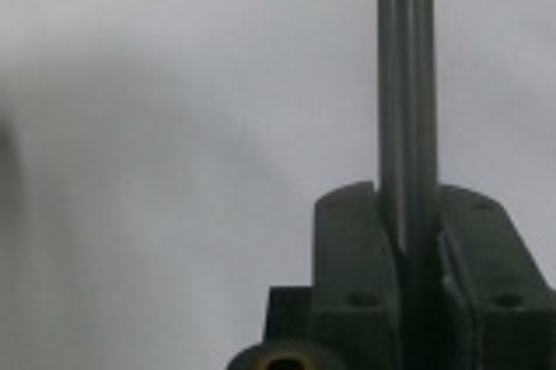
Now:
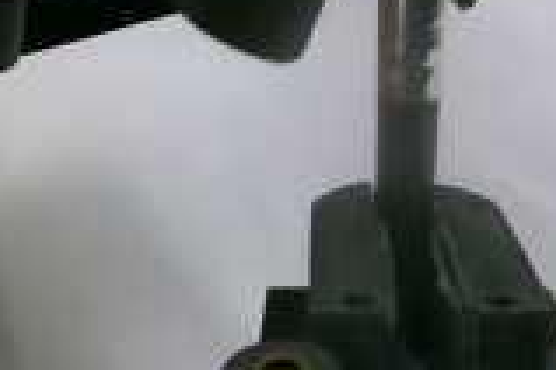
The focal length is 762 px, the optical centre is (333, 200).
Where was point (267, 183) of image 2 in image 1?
[304, 62]
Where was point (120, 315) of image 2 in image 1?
[157, 184]
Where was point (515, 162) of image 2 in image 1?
out of view
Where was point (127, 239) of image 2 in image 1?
[165, 113]
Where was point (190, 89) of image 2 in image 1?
out of view
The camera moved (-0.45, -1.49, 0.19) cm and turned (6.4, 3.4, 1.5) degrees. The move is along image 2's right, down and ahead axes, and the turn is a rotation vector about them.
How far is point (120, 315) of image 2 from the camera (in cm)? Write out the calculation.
Same point in image 1: (157, 184)
Lens distortion: small
Corrected for the turn = (157, 184) rotated by (-6.4, -3.4, -1.5) degrees = (109, 275)
Disparity in y = 275 − 315 = -40 px
Pixels from centre = 275 − 200 = 75 px
Depth = (focal length × move down − pixels from centre × move ahead) / disparity = (762 × (-1.49) − 75 × 0.19) / (-40) = (-1135.38 − 14.25) / (-40) = -1149.63 / (-40) = 28.7 cm
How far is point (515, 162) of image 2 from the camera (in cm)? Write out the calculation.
Same point in image 1: out of view, so can't triangulate
Estimated depth ≈ 31.8 cm
